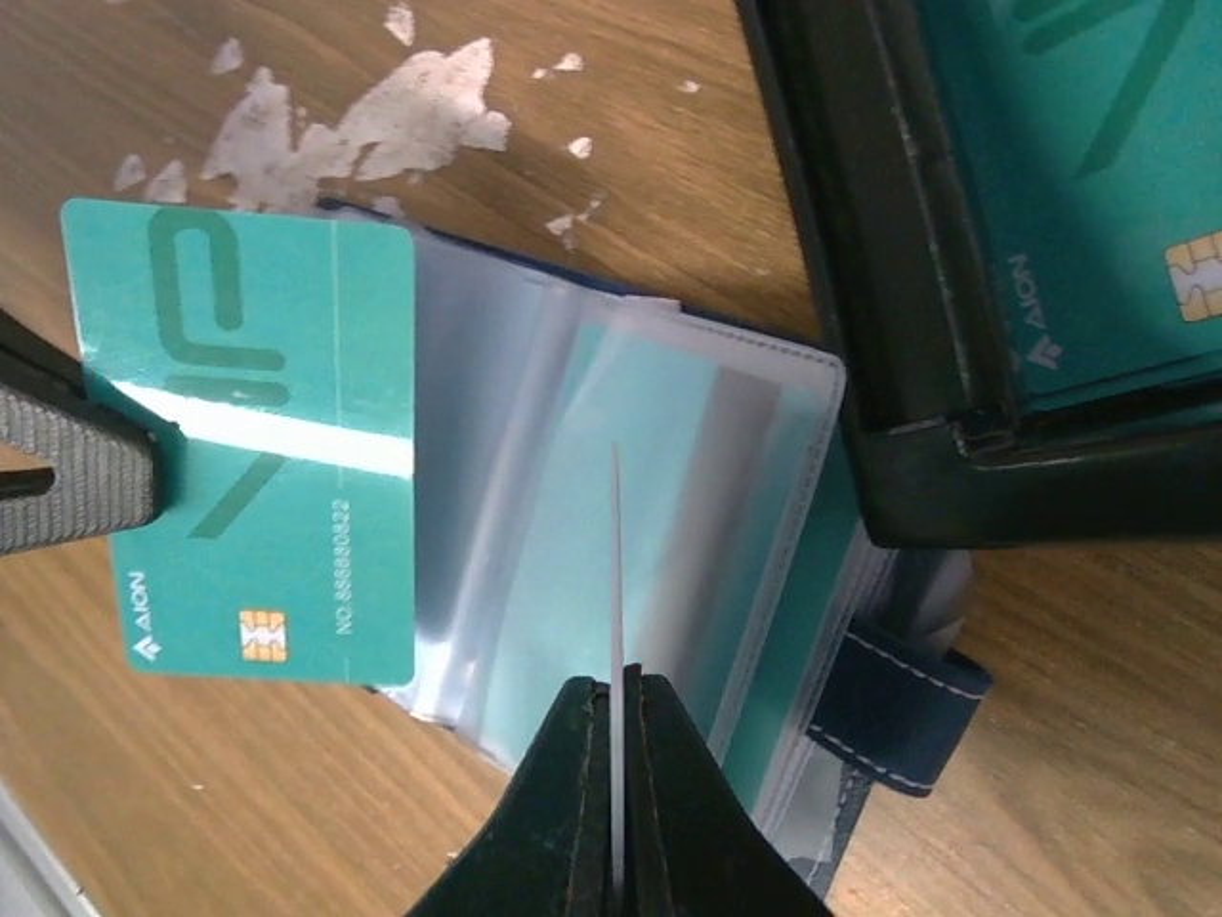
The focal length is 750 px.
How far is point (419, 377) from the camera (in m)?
0.157
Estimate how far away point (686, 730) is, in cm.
7.6
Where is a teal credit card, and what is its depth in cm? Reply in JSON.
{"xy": [252, 335], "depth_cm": 12.1}
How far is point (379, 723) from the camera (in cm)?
17.8
